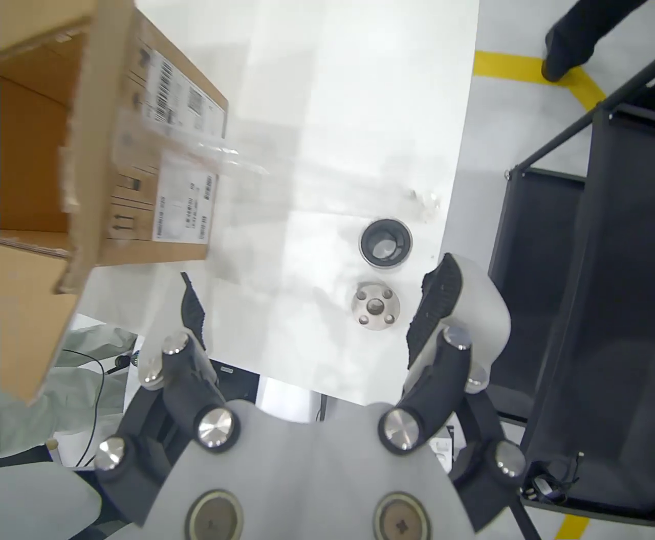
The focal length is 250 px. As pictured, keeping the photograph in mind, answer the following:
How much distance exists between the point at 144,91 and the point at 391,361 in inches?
15.61

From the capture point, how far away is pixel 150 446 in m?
0.07

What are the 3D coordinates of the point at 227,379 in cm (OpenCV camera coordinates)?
(-27.2, 35.2, 71.3)

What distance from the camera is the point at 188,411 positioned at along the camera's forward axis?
6.4 cm

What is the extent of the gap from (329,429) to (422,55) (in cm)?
39.3

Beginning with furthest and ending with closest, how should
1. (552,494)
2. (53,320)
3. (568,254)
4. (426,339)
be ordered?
1. (568,254)
2. (552,494)
3. (53,320)
4. (426,339)

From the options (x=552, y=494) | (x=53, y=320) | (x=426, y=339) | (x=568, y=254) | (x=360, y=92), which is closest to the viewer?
(x=426, y=339)

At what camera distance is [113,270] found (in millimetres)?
405

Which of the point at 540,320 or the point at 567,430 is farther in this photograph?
the point at 540,320

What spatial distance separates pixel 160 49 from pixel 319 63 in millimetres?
189

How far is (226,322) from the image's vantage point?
36.2 centimetres

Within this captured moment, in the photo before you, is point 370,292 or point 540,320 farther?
point 540,320

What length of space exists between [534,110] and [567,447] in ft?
3.30

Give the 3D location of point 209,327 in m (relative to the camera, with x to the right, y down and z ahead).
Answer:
(-0.167, 0.101, 0.368)

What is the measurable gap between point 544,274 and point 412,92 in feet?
2.61

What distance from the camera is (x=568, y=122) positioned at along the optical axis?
75.9 centimetres

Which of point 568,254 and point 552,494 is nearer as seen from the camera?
point 552,494

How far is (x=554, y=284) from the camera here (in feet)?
2.38

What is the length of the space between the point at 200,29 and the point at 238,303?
0.43 metres

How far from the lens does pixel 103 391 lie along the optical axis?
2.490ft

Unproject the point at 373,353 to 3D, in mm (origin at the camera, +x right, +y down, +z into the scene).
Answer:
(70, 120, 314)

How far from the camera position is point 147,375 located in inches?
3.03

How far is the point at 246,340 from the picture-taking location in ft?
1.17
